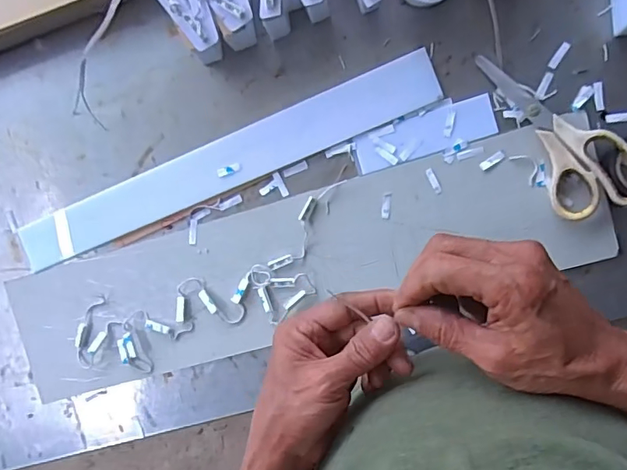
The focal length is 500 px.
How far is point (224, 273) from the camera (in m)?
0.508
